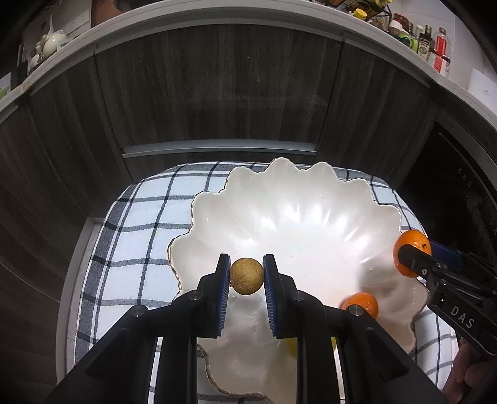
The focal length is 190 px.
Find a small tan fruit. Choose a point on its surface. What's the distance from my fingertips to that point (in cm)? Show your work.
Where the fingertips would meet: pixel (245, 261), depth ≈ 13.1 cm
Small tan fruit: pixel (246, 276), depth ≈ 10.7 cm
Forward = object depth - fingertip depth = 10.7 - 13.1 = -2.4 cm
Right of the fingertips ≈ 0.0 cm
Down from the fingertips ≈ 0.3 cm
Straight-line distance = √(forward² + right² + down²) = √((-2.4)² + 0.0² + 0.3²) = 2.4 cm
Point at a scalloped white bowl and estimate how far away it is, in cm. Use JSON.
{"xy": [280, 199], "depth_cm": 25.4}
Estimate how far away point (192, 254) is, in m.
0.178
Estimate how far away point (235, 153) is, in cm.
50.3
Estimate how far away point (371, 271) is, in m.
0.207
